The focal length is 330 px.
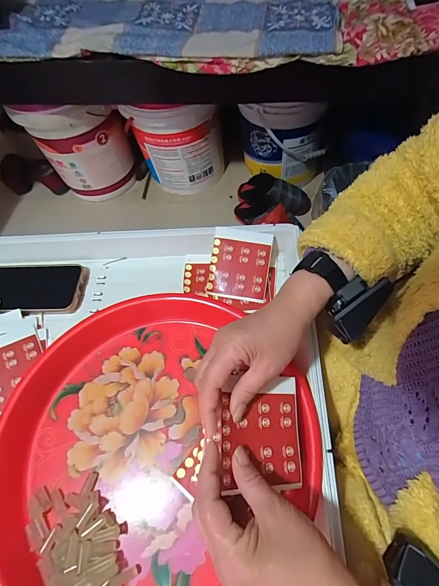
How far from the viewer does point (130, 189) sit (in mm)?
1300

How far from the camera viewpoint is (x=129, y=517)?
348 mm

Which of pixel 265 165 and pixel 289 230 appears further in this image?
pixel 265 165

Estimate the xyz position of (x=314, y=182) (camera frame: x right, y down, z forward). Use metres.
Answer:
(0.347, -0.399, 1.145)

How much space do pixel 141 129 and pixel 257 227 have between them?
757mm

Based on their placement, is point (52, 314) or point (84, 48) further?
point (84, 48)

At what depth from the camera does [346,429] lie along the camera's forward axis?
390 mm

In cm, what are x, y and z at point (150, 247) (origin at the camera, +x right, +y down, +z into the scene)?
(-9.7, -6.7, 49.0)

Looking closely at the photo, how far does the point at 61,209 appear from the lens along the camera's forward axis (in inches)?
52.60

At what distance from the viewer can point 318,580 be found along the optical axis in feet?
0.714

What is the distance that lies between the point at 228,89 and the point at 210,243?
18.54 inches

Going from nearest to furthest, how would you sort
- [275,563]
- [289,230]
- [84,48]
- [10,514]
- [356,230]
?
1. [275,563]
2. [356,230]
3. [10,514]
4. [289,230]
5. [84,48]

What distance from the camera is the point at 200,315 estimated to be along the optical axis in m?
0.427

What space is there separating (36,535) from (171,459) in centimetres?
14.2

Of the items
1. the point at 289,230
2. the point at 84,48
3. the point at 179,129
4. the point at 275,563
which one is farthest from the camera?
the point at 179,129

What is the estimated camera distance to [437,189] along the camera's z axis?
0.275 m

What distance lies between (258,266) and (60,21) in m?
0.920

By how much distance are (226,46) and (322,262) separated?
2.028 feet

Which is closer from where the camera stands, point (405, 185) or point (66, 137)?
point (405, 185)

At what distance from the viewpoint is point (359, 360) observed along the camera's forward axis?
1.116 ft

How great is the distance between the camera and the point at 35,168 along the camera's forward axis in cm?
139.2

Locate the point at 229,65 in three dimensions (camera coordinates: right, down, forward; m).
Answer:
(0.025, -0.484, 0.689)

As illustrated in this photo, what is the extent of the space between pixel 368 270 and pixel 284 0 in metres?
0.766
